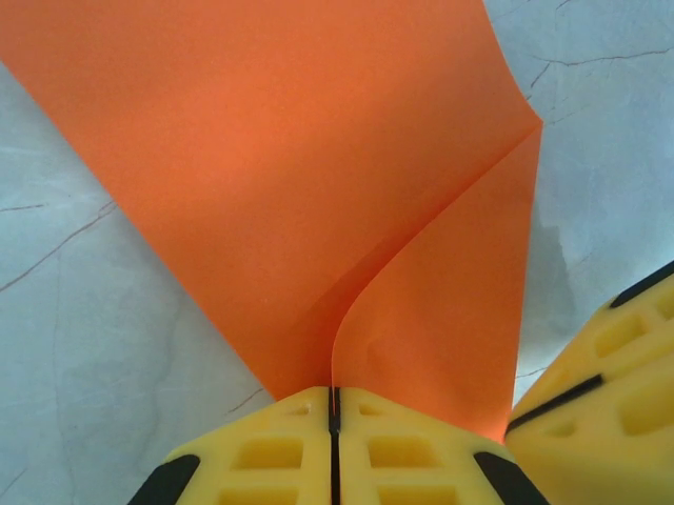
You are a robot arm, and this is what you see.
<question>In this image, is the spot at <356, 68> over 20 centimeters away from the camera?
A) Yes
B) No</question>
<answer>B) No</answer>
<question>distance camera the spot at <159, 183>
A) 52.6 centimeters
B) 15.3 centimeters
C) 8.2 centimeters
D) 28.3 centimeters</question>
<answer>C) 8.2 centimeters</answer>
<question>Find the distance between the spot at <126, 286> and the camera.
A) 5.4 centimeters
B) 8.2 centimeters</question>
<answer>B) 8.2 centimeters</answer>
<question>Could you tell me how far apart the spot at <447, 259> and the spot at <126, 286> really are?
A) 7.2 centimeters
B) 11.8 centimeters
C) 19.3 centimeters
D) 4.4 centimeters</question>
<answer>A) 7.2 centimeters</answer>
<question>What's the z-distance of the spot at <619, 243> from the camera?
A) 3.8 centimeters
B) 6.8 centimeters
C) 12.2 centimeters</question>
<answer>C) 12.2 centimeters</answer>
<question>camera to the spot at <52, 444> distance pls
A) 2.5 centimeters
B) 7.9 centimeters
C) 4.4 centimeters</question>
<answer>B) 7.9 centimeters</answer>
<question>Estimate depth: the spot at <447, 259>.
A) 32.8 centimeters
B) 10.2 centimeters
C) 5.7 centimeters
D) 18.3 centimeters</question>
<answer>B) 10.2 centimeters</answer>
